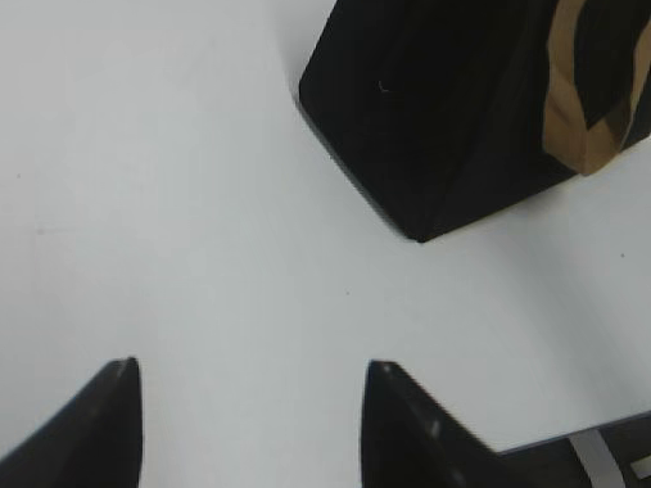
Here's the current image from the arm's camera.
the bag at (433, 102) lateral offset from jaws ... right 108 mm
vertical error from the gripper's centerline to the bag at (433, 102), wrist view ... up 17 mm
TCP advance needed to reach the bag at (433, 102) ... 275 mm
